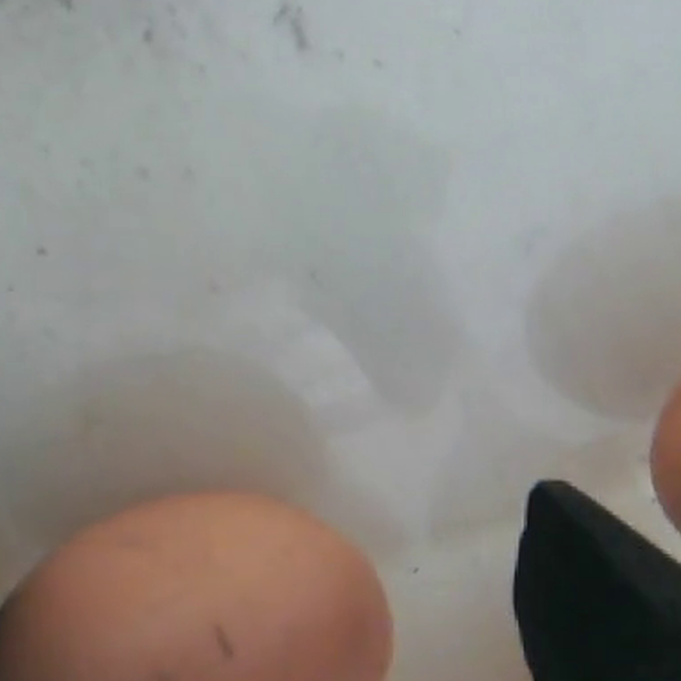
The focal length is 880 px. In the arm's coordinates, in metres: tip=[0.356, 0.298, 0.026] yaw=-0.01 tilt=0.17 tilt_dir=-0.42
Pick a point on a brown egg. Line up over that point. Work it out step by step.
Brown egg: pixel (204, 635)
Where the gripper would land: (255, 545)
Gap right in the image ≈ -0.009 m
Gap up in the image ≈ 0.006 m (measured in the arm's xy plane; from this camera angle, the point appears below the landing spot)
Image right, in the arm's axes = (cos(yaw), sin(yaw)) = (cos(-0.01), sin(-0.01)) = (1.000, -0.010)
Image up, in the arm's axes = (-sin(yaw), cos(yaw)) = (0.010, 1.000)
Move = gap right × image right + gap up × image up = -0.009 × (1.000, -0.010) + 0.006 × (0.010, 1.000) = (-0.009, 0.006) m
New position = tip + move = (0.356, 0.298) + (-0.009, 0.006) = (0.347, 0.304) m
Distance to move = √((-0.009)² + 0.006²) = 0.011 m
Already lined up (within 0.02 m)? 0.011 < 0.02, so yes
